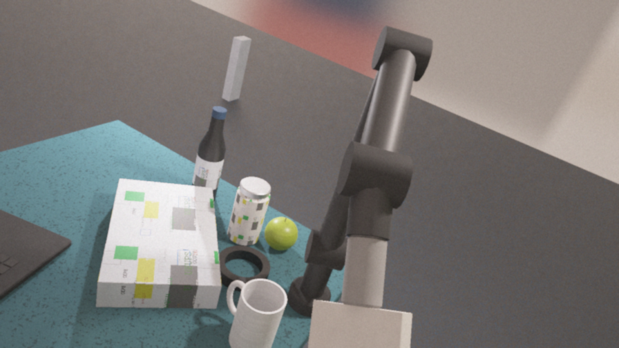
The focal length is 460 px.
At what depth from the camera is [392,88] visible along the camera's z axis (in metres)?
0.56

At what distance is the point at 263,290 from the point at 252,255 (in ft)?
0.57

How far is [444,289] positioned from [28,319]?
6.700 ft

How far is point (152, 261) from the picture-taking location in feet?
2.60

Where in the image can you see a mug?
[253, 321]

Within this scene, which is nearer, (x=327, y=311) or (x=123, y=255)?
(x=327, y=311)

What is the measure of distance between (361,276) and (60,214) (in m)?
0.71

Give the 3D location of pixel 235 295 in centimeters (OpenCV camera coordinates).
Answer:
(-13.7, 22.6, 85.6)

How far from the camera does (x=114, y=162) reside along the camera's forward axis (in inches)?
43.87

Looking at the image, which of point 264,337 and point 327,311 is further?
point 264,337

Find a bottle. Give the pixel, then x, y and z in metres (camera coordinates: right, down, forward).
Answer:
(211, 153), at (-0.214, -0.045, 1.003)

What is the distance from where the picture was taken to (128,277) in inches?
29.46

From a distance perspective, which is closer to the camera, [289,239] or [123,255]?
[123,255]

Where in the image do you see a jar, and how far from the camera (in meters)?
(249, 211), 0.931 meters

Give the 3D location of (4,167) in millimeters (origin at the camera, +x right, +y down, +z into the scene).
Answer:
(-657, -14, 987)

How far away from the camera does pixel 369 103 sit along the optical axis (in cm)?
67.4

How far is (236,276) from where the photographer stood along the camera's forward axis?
2.835ft

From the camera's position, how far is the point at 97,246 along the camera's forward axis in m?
0.86

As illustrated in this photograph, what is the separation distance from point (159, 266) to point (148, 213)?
0.15 m

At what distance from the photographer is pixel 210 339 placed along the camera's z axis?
2.488 ft
